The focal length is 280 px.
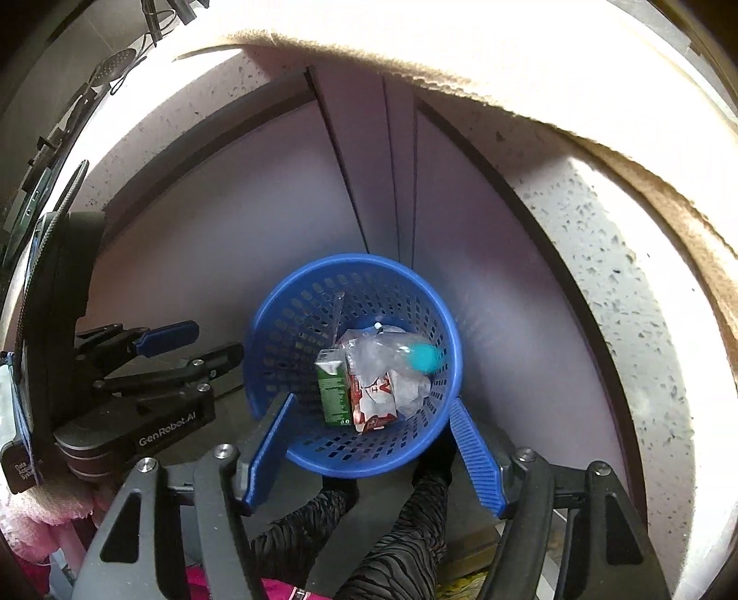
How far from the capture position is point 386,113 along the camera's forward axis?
0.195 metres

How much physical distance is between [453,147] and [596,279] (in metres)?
0.119

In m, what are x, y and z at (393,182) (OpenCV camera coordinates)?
(0.026, -0.157, 0.296)

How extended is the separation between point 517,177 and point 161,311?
0.369 meters

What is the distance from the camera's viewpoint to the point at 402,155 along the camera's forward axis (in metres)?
0.225

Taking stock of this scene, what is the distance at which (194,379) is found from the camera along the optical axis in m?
0.127

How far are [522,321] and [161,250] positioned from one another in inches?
11.94

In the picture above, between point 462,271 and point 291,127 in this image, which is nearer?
point 291,127

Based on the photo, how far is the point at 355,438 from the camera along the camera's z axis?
408mm

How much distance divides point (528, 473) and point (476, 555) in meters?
0.804

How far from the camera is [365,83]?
0.157m

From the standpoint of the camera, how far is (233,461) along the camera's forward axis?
0.069 metres

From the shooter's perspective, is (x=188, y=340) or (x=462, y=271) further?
(x=462, y=271)

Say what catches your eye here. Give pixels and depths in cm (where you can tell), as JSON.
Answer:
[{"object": "green carton", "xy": [333, 393], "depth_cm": 40.8}, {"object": "teal cap", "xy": [422, 356]}]

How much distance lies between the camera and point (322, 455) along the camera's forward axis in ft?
1.000

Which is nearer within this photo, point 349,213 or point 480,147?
point 480,147

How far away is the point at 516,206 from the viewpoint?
4.53 inches

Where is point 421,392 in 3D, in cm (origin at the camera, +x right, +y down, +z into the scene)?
(8.7, 12.4, 48.0)
